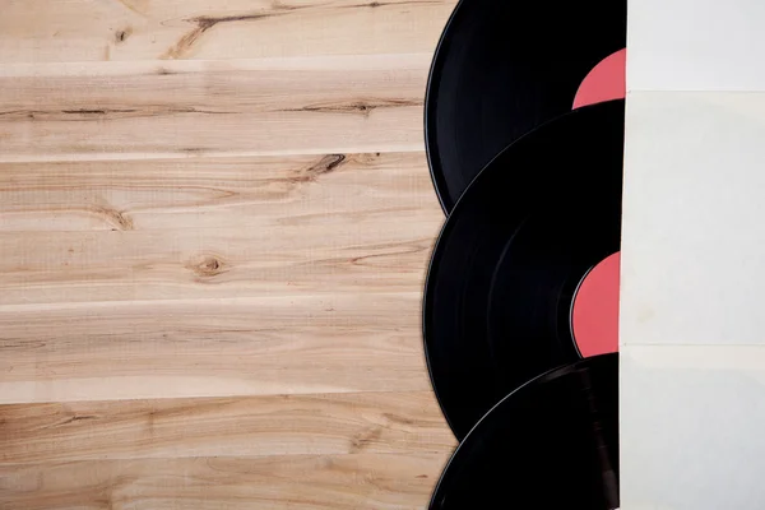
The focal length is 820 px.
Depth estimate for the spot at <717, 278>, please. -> Roughly 545 mm from the viewpoint.
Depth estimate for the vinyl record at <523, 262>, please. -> Roughly 556 mm from the viewpoint.
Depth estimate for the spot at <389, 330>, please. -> Roughly 579 mm from the viewpoint.
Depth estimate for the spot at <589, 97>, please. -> Roughly 565 mm from the viewpoint.
